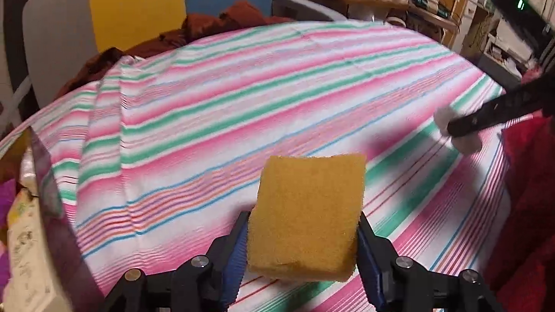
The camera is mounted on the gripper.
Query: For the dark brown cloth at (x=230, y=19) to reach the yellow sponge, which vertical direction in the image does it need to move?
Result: down
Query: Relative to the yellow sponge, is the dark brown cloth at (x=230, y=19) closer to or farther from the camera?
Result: farther
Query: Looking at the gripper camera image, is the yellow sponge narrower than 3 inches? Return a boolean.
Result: True
